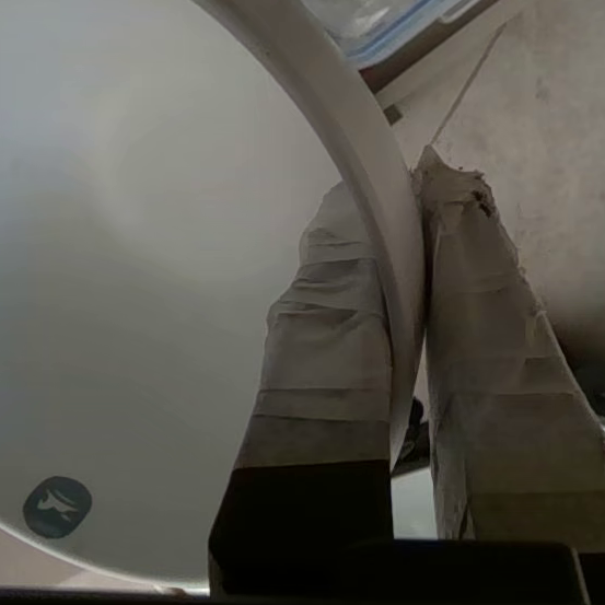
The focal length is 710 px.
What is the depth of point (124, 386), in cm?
13.9
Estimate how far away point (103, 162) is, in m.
0.134
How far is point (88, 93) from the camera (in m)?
0.125
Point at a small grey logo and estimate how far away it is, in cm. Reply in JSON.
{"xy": [60, 498], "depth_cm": 12.8}
